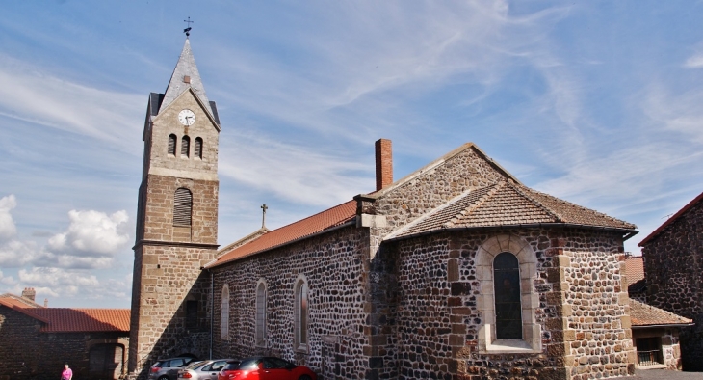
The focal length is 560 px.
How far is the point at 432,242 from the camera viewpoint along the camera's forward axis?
15.3 meters

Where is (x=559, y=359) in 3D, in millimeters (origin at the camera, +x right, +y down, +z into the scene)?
(4952, 4033, 13273)

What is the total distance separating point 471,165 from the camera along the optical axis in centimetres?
1897

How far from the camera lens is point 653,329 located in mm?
18531

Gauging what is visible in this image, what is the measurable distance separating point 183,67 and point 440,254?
22.5 m

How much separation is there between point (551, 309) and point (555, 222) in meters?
2.12

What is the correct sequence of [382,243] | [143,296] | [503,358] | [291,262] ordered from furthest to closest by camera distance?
[143,296] → [291,262] → [382,243] → [503,358]

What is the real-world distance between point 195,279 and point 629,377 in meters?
21.2

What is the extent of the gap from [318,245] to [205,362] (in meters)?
6.73

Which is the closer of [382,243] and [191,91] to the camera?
[382,243]

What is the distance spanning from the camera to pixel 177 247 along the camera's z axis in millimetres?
28828

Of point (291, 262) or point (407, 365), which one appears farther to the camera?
point (291, 262)

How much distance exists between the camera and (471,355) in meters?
14.0

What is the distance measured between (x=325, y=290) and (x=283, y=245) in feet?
10.7

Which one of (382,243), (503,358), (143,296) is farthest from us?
(143,296)

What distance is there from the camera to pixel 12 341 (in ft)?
94.8

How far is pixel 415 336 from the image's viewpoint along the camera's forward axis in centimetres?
1550

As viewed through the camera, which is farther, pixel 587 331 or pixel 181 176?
pixel 181 176

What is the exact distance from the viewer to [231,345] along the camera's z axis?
1016 inches

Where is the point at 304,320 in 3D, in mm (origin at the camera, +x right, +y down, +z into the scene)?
(-1677, 4685, 19969)

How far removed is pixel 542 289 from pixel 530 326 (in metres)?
0.95

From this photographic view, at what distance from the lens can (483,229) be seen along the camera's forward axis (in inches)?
564

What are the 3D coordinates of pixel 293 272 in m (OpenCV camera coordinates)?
(-2.17, 3.06, 20.69)
